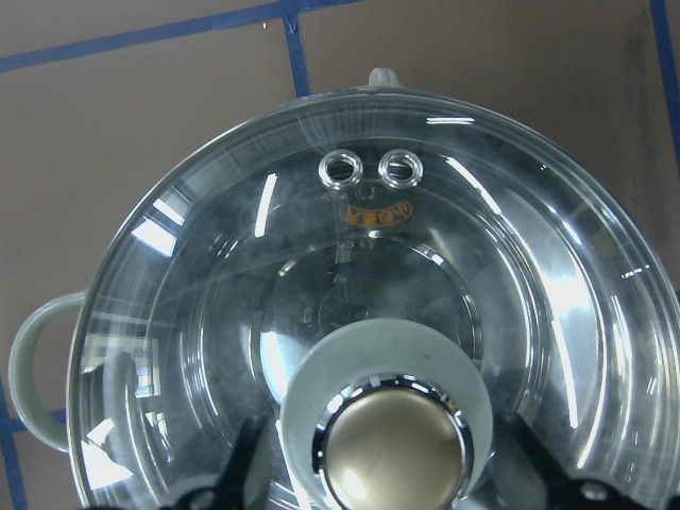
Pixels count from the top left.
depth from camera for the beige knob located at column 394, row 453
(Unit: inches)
I'd estimate 5.1 in.
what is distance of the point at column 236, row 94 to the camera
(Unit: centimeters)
32.0 cm from the camera.
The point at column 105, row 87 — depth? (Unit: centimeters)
Maybe 32.0 cm.
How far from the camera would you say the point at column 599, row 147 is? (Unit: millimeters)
Close to 323 mm.
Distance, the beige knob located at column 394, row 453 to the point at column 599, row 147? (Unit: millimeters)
Roughly 275 mm.
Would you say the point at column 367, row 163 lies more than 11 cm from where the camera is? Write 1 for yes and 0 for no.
1
